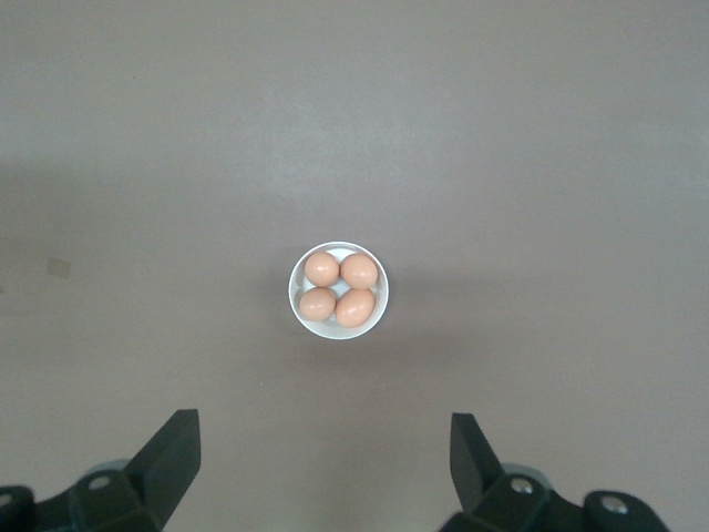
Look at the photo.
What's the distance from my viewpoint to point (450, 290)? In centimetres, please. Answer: 56.0 centimeters
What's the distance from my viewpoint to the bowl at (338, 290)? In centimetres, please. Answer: 53.8 centimeters
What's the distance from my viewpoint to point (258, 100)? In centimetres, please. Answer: 52.3 centimeters
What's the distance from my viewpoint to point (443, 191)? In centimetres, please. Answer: 54.0 centimeters
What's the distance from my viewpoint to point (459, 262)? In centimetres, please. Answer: 55.4 centimeters
